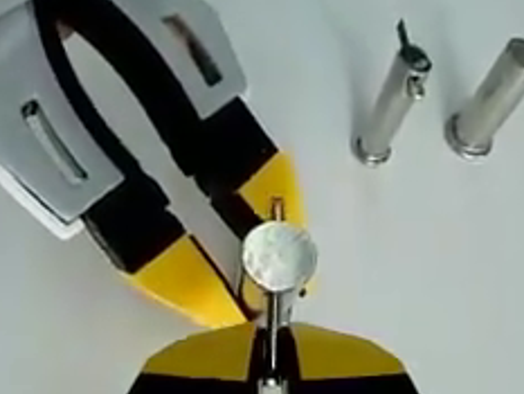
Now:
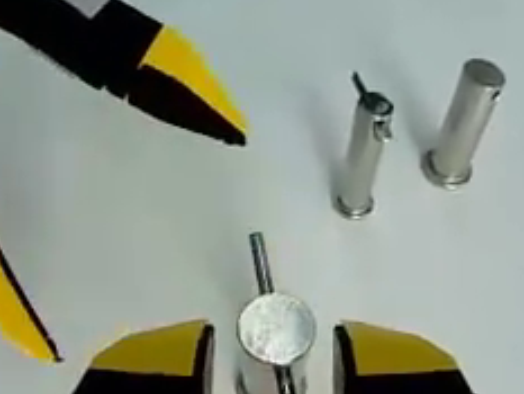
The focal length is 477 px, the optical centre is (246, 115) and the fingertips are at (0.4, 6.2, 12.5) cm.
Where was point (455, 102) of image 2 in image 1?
[492, 75]
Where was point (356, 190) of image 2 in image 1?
[377, 137]
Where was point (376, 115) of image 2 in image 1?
[413, 70]
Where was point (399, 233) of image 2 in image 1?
[409, 187]
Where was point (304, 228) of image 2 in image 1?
[322, 161]
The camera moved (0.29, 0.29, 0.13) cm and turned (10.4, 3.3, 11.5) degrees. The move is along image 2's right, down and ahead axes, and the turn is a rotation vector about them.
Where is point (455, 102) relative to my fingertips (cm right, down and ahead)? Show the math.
In image 1: (492, 75)
Lens distortion: too large to triangulate
Depth: about 19.3 cm
Right of the camera: about 9.1 cm
Down from the camera: about -0.6 cm
From the fingertips = (right, down, depth) - fingertips = (9.1, -0.6, 19.3) - (0.4, 6.2, 12.5) = (8.7, -6.8, 6.8) cm
Would the fingertips close on that exact spot? no
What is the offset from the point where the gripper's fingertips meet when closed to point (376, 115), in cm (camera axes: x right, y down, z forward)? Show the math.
In image 1: (413, 70)
Lens distortion: too large to triangulate
Depth: about 16.4 cm
Right of the camera = (x - centre x) * depth / focal length = (376 - 246) * 16.4 / 477 = 4.5 cm
Down from the camera = (y - centre y) * depth / focal length = (115 - 115) * 16.4 / 477 = 0.0 cm
From the fingertips = (right, down, depth) - fingertips = (4.5, 0.0, 16.4) - (0.4, 6.2, 12.5) = (4.1, -6.2, 3.9) cm
Would the fingertips close on that exact spot? no
